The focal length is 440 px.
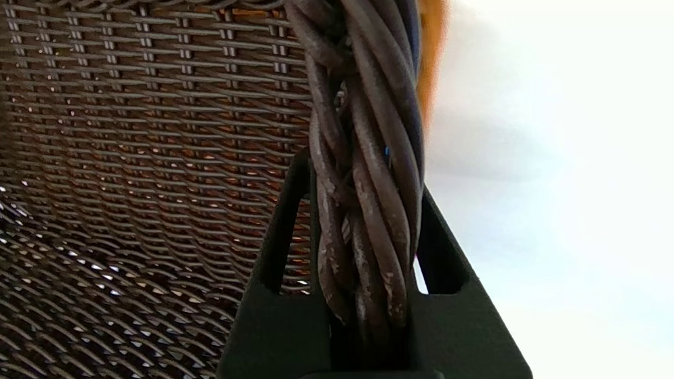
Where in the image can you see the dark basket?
[107, 132]

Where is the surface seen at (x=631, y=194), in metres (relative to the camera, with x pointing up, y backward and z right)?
(-0.004, -0.385, 0.246)

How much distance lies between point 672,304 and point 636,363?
72 mm

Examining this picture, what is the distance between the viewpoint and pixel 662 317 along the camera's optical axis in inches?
16.56

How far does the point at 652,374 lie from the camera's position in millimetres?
444

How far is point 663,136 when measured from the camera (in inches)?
14.10

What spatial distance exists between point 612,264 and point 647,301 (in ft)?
0.15

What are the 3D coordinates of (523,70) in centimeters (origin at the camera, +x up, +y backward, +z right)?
(9.8, -36.6, 15.2)

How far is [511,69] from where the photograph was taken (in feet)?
1.21

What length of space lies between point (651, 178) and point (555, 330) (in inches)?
6.89

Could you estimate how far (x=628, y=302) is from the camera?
16.72 inches

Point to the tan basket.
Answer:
(432, 31)

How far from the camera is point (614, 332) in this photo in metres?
0.44

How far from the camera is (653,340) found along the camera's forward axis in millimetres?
431

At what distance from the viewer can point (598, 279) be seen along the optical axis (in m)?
0.42

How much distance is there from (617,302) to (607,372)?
0.268 feet
